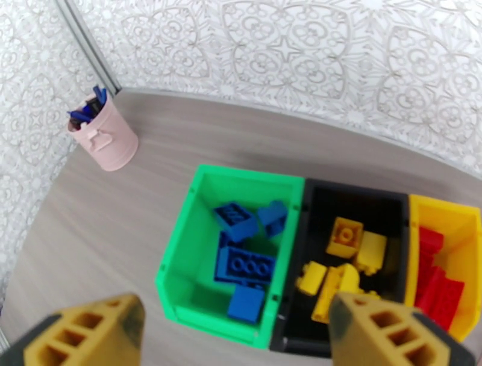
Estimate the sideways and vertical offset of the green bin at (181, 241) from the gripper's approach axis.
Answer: left: 0.063 meters, then down: 0.085 meters
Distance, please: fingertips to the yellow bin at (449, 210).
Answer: 0.264 meters
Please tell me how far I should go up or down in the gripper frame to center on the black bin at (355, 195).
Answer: down: 0.034 meters
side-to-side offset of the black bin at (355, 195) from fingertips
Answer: right: 0.117 meters
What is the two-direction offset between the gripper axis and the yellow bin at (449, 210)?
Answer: right: 0.238 meters, then down: 0.034 meters
